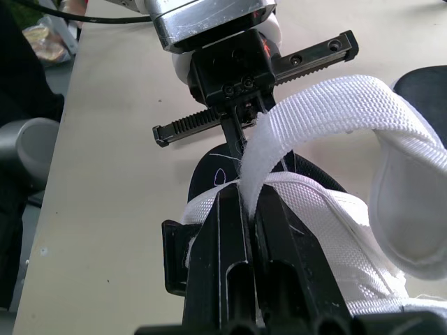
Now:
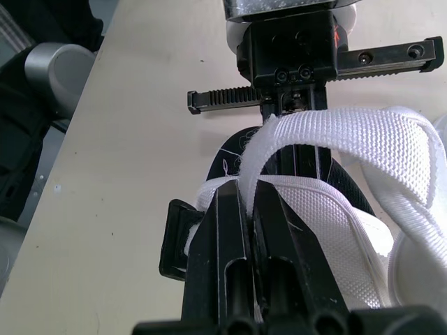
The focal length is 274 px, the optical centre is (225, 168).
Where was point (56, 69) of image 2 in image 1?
[23, 144]
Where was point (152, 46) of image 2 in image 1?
[110, 100]
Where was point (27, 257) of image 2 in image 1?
[23, 331]
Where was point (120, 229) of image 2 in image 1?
[114, 275]
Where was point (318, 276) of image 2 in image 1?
on the gripper
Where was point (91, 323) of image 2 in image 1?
out of view
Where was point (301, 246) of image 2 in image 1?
on the gripper
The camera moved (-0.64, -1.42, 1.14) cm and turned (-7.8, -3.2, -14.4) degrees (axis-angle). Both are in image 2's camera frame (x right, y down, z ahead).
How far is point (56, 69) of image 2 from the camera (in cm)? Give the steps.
Match in image 1: (23, 144)
Lens distortion: small
Without the rotation = (23, 144) rotated by (7.8, 3.2, 14.4) degrees = (56, 60)
Parallax in y = 60 - 69 = -9 px, too small to triangulate
Depth: about 30.6 cm
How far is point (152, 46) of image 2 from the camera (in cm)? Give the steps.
Match in image 1: (110, 100)
Lens distortion: small
Without the rotation = (110, 100) rotated by (7.8, 3.2, 14.4) degrees = (148, 35)
Parallax in y = 35 - 46 = -11 px
Pixels from centre = 35 - 168 = -133 px
Depth = (focal length * move down - pixels from centre * move ahead) / parallax = (274 * (-1.42) - (-133) * 1.14) / (-11) = (-389.08 - (-151.62)) / (-11) = -237.46 / (-11) = 21.6 cm
